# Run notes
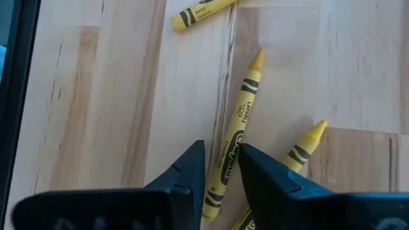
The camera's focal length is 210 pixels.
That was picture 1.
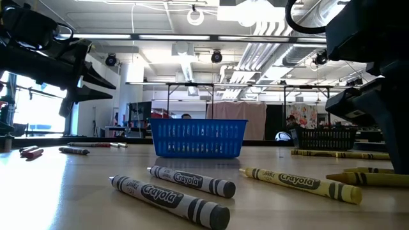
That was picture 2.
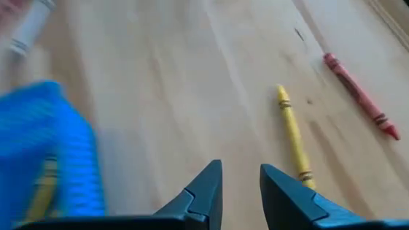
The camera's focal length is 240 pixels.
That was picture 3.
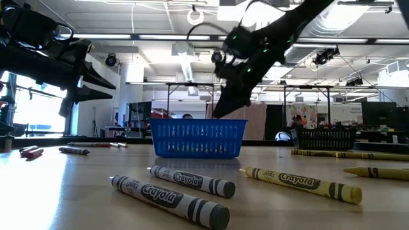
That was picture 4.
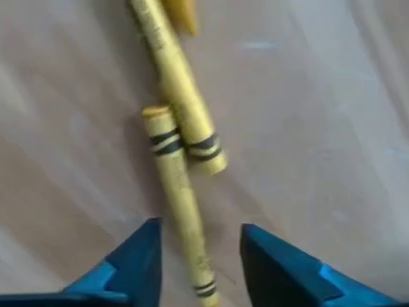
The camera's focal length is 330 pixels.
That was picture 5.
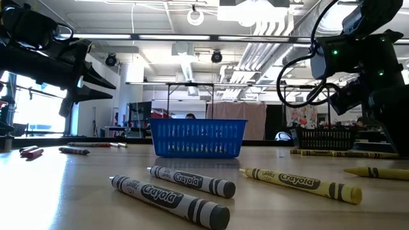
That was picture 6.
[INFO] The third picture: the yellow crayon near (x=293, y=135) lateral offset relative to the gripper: Right by 4.6 cm.
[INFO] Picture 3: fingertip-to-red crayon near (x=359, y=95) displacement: Right by 10.4 cm, up by 1.5 cm, forward by 10.3 cm.
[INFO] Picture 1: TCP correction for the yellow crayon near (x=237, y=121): Right by 0.5 cm, up by 1.6 cm.
